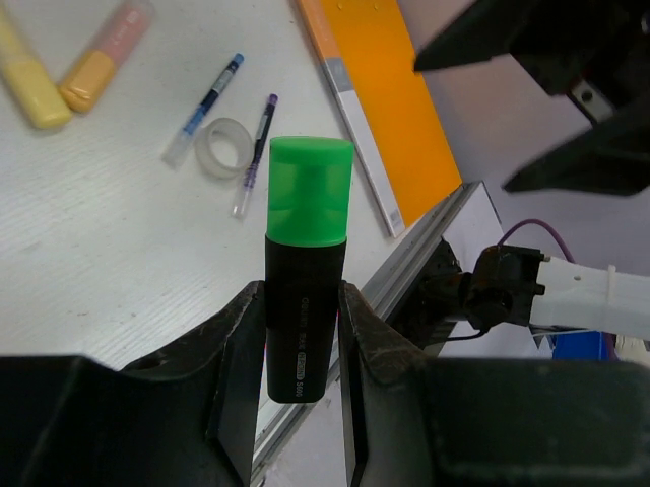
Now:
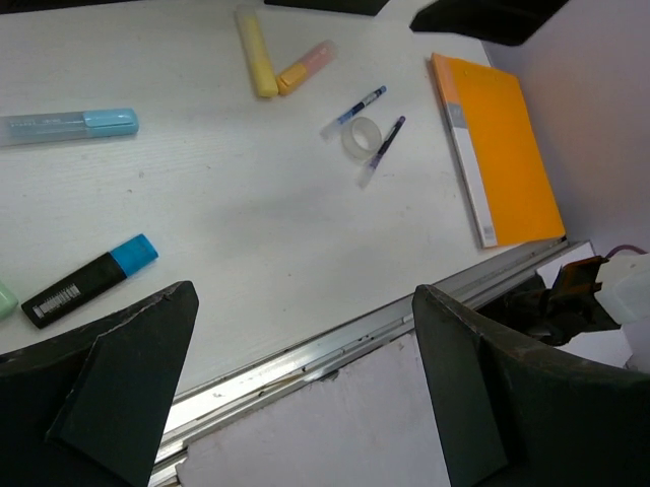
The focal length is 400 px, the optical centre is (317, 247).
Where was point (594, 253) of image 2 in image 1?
[487, 193]
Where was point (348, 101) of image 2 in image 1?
[193, 93]
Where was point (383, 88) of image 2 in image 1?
[238, 58]
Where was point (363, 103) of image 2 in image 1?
[215, 92]
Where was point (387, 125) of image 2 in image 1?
[255, 115]
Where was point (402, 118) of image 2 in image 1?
[273, 97]
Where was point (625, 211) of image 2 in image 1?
[515, 151]
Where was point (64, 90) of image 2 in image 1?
out of view
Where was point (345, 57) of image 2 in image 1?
[172, 15]
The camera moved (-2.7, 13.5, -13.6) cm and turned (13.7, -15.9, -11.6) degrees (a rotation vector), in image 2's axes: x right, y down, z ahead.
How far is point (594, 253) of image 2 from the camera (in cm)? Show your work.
Match in image 1: (487, 193)
Lens distortion: small
Without the rotation = (487, 193) rotated by (-13.7, 15.9, 11.6) degrees = (641, 343)
Parallax in y = 343 - 253 = 90 px
Pixels from centre = 343 - 247 = 96 px
Depth = (focal length * move down - pixels from centre * move ahead) / parallax = (400 * 13.5 - 96 * (-13.6)) / 90 = (5400 - (-1305.6)) / 90 = 6705.6 / 90 = 74.5 cm
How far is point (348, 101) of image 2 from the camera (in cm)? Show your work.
Match in image 1: (193, 93)
Lens distortion: small
Without the rotation = (193, 93) rotated by (-13.7, 15.9, 11.6) degrees = (332, 190)
Parallax in y = 190 - 101 = 89 px
Pixels from centre = 190 - 247 = -57 px
Depth = (focal length * move down - pixels from centre * move ahead) / parallax = (400 * 13.5 - (-57) * (-13.6)) / 89 = (5400 - 775.2) / 89 = 4624.8 / 89 = 52.0 cm
